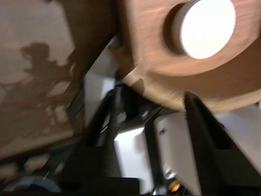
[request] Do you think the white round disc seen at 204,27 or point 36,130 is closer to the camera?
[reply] the white round disc seen at 204,27
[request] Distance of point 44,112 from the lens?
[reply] around 81.1 centimeters
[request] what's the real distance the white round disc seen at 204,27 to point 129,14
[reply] around 10.9 centimeters
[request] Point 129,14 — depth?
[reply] around 19.5 centimeters
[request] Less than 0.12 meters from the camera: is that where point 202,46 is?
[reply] no
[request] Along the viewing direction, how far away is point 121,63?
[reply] around 20.6 centimeters
